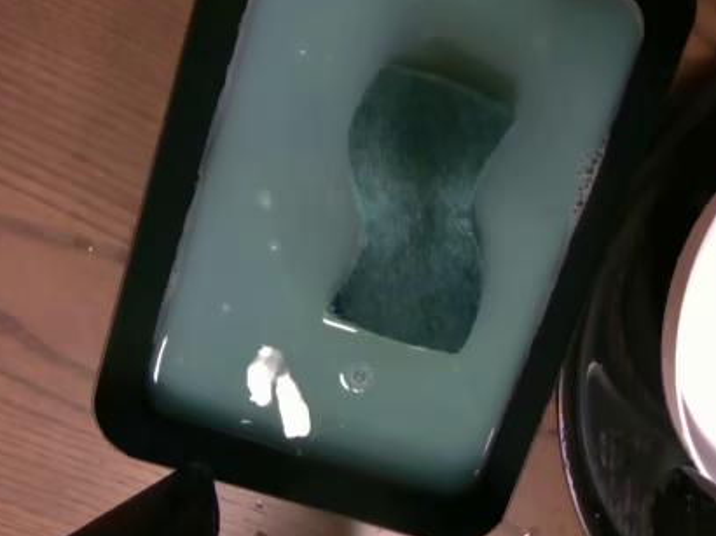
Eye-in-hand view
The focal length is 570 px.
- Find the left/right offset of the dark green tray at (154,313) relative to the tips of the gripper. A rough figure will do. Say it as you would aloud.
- thirteen centimetres to the left
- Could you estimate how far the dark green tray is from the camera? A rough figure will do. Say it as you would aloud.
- twenty-seven centimetres
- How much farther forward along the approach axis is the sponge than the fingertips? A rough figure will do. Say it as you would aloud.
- seventeen centimetres
